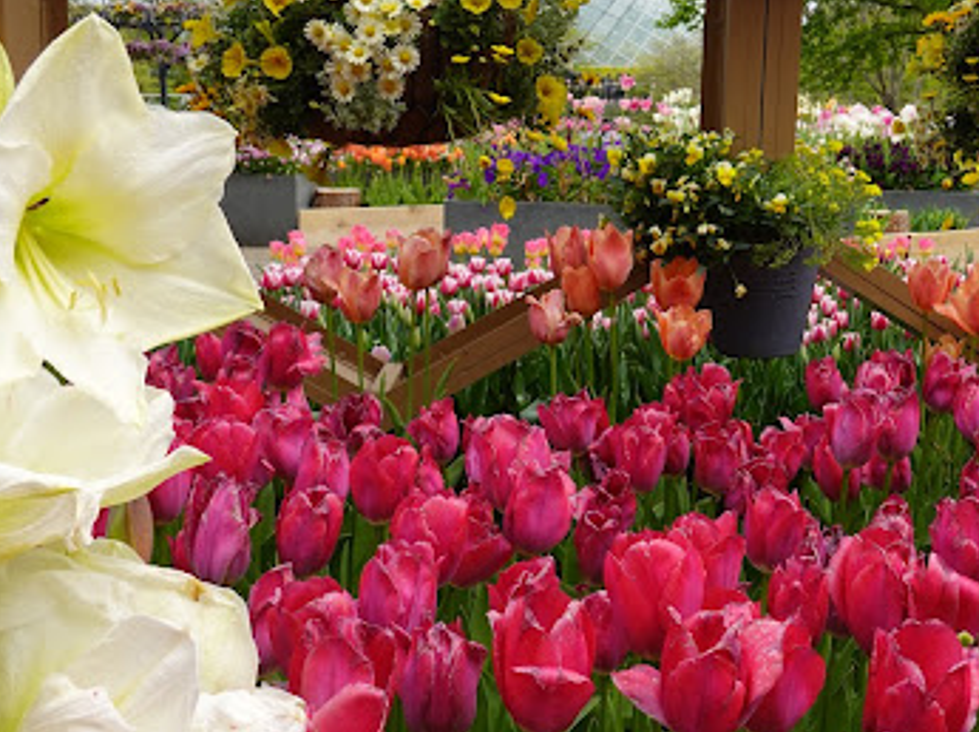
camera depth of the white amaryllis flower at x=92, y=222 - 43 in.
